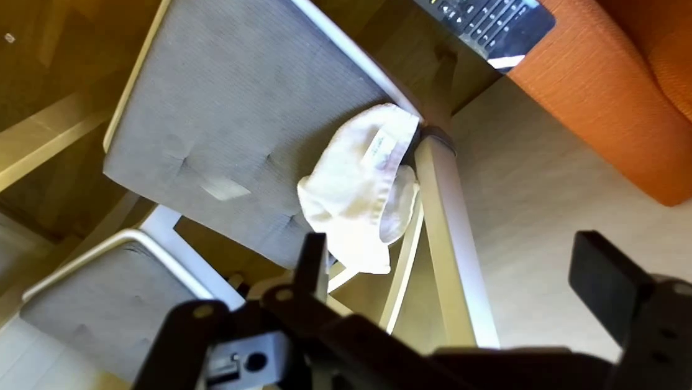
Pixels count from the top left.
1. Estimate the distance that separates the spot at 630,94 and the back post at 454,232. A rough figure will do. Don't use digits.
twenty-one centimetres
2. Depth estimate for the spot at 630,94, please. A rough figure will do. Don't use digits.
thirty-nine centimetres
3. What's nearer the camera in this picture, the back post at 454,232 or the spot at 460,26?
the spot at 460,26
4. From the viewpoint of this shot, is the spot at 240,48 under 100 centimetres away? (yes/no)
yes
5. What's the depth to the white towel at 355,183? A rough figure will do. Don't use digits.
sixty-one centimetres
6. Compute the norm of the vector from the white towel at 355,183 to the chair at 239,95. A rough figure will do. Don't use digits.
twenty centimetres
